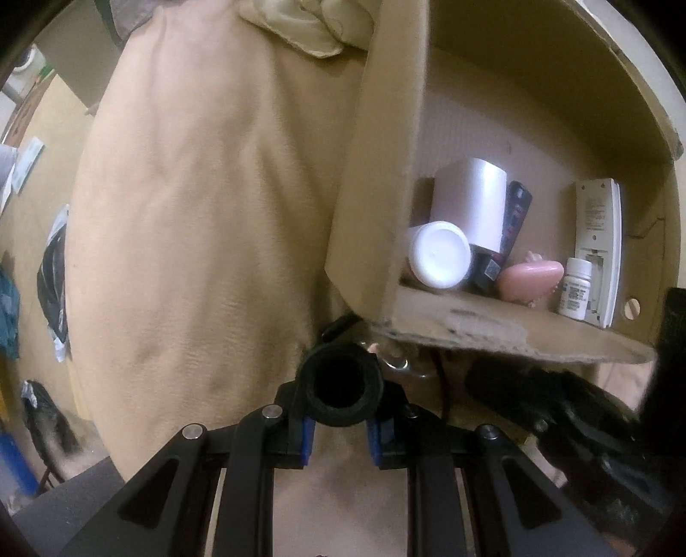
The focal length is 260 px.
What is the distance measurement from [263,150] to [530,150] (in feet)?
0.586

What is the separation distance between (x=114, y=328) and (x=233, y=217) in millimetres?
87

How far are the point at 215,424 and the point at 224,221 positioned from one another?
0.097m

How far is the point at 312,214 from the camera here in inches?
4.72

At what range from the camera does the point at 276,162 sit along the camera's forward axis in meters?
0.118

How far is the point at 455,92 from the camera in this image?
12.2cm

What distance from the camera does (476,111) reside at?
0.125m

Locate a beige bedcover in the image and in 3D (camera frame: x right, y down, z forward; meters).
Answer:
[206, 206], at (-0.065, -0.041, 0.112)

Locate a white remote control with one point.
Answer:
[598,240]

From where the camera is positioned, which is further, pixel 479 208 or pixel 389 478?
pixel 389 478

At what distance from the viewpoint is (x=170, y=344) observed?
0.105 m

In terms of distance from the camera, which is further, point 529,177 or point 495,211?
point 529,177

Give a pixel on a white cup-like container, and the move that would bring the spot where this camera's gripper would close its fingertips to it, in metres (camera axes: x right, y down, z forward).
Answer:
(470, 206), offset (0.055, -0.071, -0.033)

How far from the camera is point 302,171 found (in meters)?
0.121

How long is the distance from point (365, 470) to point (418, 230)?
120 millimetres

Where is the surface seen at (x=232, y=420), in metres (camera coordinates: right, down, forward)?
(-0.051, 0.061, 0.107)

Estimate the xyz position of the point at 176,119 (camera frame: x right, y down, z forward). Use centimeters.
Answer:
(-9.8, -10.3, 11.1)

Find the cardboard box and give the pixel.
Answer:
(493,334)

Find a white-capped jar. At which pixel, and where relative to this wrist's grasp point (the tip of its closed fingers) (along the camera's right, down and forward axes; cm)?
(440, 260), offset (3.5, -4.5, -4.3)

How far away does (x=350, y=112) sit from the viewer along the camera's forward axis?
5.03 inches

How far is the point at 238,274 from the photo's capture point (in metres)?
0.112

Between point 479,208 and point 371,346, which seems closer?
point 479,208
